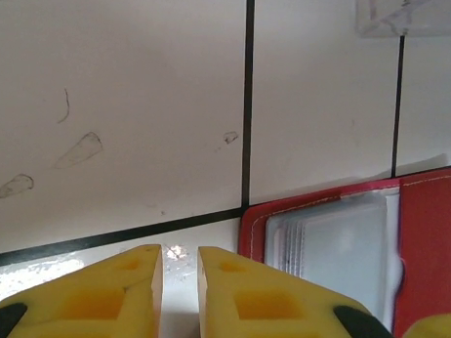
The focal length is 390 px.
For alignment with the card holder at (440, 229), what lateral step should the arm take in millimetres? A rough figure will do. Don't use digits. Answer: Right by one hundred forty-six millimetres.
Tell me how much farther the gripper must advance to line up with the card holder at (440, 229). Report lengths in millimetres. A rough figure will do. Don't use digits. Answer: Ninety-six millimetres.
